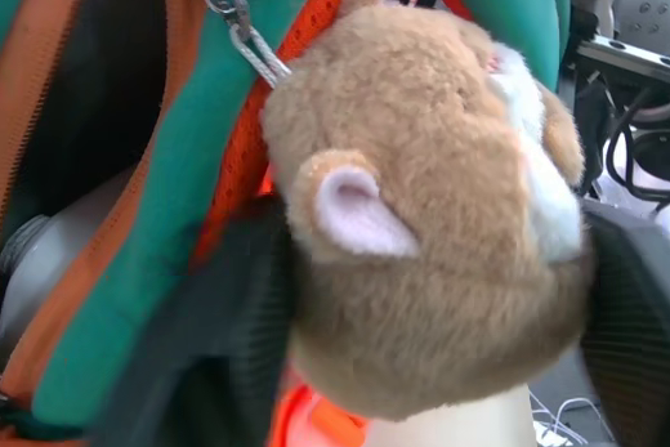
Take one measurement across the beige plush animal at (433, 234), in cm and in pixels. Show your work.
Actual size ≈ 6.4 cm
Endpoints: (406, 8), (454, 403)
Apparent size = √((454 − 406)² + (403 − 8)²) = 398 px
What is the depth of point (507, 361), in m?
0.075
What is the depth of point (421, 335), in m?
0.072
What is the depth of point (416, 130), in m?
0.074
